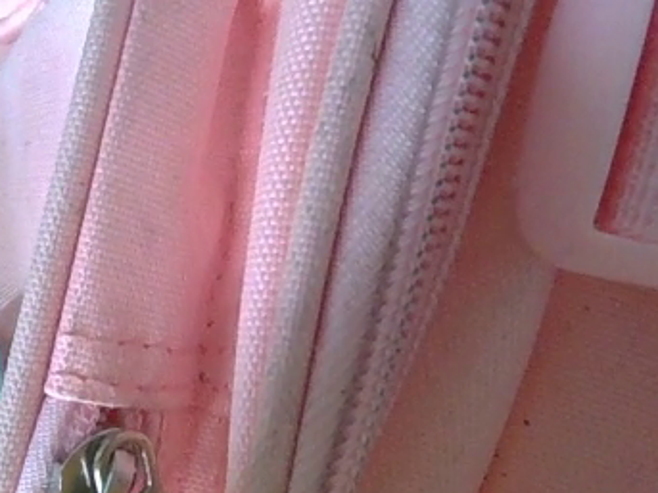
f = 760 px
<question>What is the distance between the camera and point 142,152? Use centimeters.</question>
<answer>9.4 centimeters</answer>
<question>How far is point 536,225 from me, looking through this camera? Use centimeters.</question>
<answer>8.0 centimeters</answer>
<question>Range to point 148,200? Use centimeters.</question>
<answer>9.4 centimeters</answer>
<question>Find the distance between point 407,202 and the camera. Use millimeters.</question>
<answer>71 millimeters</answer>
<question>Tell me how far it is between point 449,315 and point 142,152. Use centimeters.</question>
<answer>4.2 centimeters</answer>
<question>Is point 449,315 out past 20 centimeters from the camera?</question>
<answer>no</answer>
